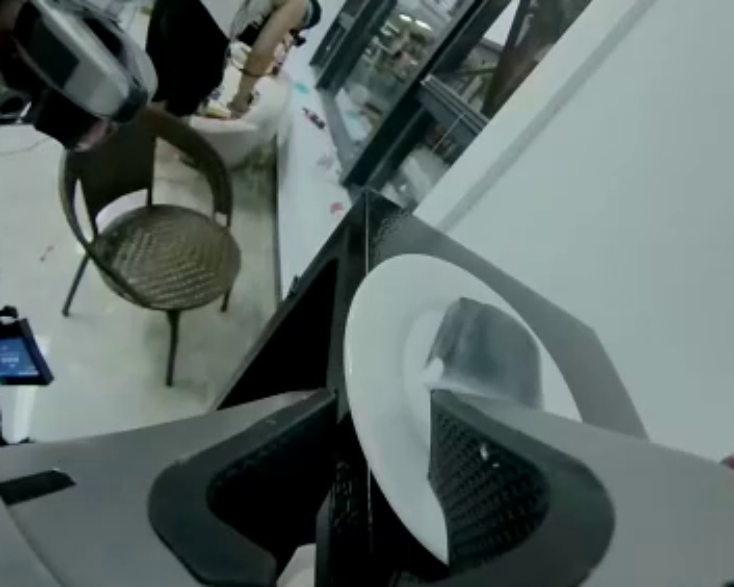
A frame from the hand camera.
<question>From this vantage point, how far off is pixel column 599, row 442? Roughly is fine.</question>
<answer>6 centimetres or so.</answer>
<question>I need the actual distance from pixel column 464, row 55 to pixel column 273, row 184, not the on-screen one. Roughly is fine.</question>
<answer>134 centimetres</answer>
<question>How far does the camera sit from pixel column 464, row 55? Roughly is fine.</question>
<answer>107 centimetres, roughly.</answer>
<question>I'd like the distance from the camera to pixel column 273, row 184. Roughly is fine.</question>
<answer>188 centimetres.</answer>
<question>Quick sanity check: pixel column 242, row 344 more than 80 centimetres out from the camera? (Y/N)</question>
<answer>Y</answer>
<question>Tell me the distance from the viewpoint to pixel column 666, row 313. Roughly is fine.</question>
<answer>28 centimetres.</answer>
